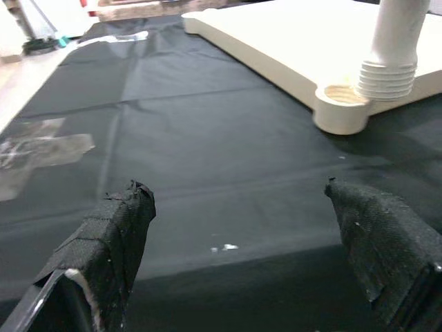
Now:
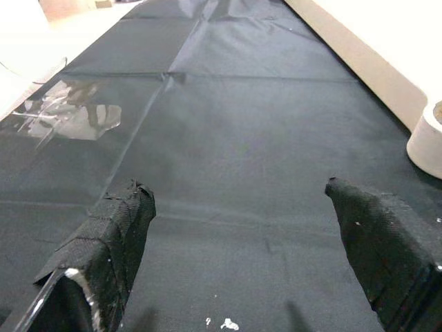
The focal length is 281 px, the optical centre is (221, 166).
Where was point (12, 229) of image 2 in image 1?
[28, 239]
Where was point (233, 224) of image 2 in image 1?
[211, 191]
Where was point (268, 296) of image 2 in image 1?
[249, 225]
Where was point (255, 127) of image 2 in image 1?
[207, 128]
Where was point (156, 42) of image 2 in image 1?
[101, 80]
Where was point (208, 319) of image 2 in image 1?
[213, 249]
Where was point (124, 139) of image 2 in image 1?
[102, 156]
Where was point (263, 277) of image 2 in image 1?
[242, 216]
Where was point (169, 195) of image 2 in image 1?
[156, 185]
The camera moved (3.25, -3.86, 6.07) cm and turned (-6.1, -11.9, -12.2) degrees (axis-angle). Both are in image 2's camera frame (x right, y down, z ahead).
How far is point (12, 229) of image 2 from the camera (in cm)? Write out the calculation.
In image 1: (28, 239)
Lens distortion: small
Without the rotation = (28, 239) rotated by (6.1, 11.9, 12.2) degrees = (99, 171)
Shift in x = 99 − 12 = 87 px
Pixels from centre = 99 − 221 = -122 px
Depth = (focal length × move right − pixels from centre × move ahead) ÷ shift = (281 × 3.25 − (-122) × 6.07) ÷ 87 = (913.25 − (-740.54)) ÷ 87 = 1653.79 ÷ 87 = 19.0 cm
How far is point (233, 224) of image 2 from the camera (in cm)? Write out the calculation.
In image 1: (211, 191)
Lens distortion: small
Without the rotation = (211, 191) rotated by (6.1, 11.9, 12.2) degrees = (267, 165)
Shift in y = 165 − 224 = -59 px
Pixels from centre = 165 − 166 = -1 px
Depth = (focal length × move down − pixels from centre × move ahead) ÷ shift = (281 × (-3.86) − (-1) × 6.07) ÷ (-59) = (-1084.66 − (-6.07)) ÷ (-59) = -1078.59 ÷ (-59) = 18.3 cm
